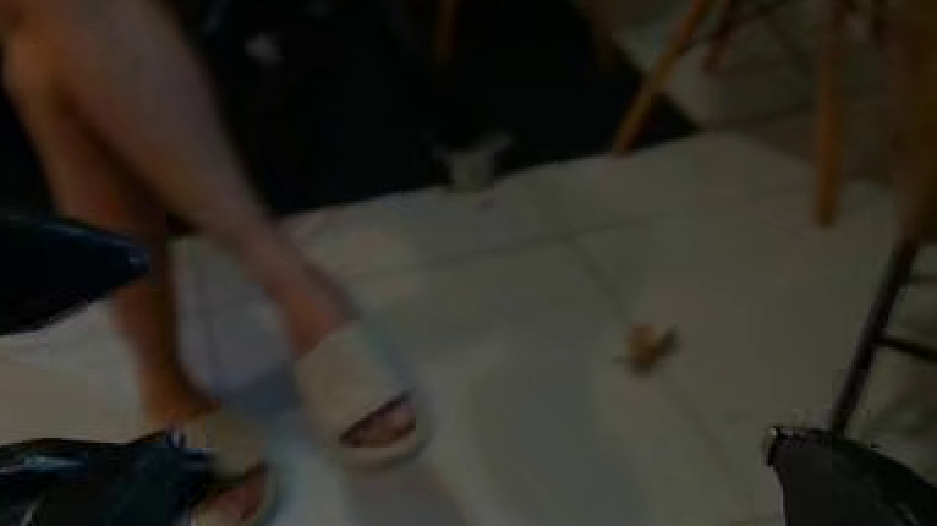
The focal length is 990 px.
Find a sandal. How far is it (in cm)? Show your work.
Pixel: (348, 380)
Edge pixels: (329, 339), (391, 464)
Span in the image = sqrt((391 - 329)^2 + (464 - 339)^2) = 140 px
True span: about 13.0 cm
Depth = focal length * true span / span in the image = 990 * 13.0 / 140 = 91.9 cm
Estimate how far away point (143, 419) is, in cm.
120.9
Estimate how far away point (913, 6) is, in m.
0.899
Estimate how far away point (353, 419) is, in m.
0.900
